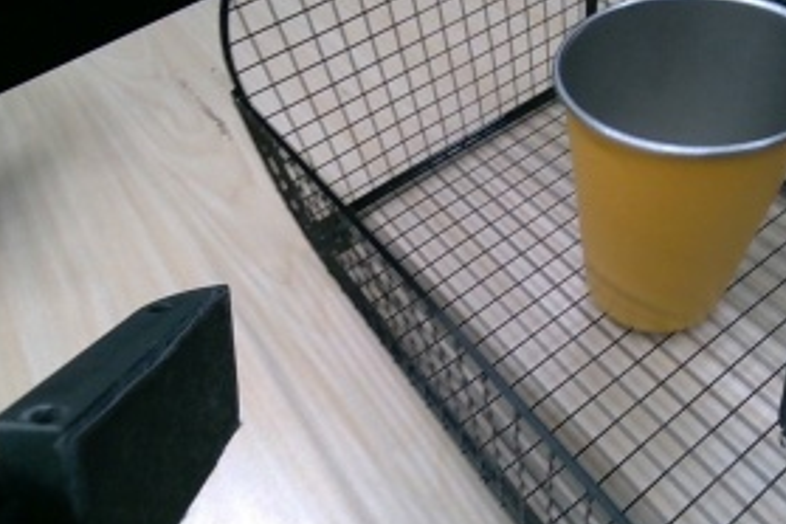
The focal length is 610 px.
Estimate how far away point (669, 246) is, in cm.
20.4
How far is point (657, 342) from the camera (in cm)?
26.2
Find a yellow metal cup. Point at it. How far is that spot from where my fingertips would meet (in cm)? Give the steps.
Where the fingertips would meet: pixel (495, 300), depth ~ 11.2 cm
Yellow metal cup: pixel (694, 164), depth ~ 17.0 cm
Forward = object depth - fingertip depth = 17.0 - 11.2 = 5.8 cm
Right of the fingertips ~ 6.0 cm
Down from the fingertips ~ -3.4 cm
Total distance = sqrt(forward**2 + right**2 + down**2) = sqrt(5.8**2 + 6.0**2 + (-3.4)**2) = 9.0 cm
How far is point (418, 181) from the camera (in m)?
0.35
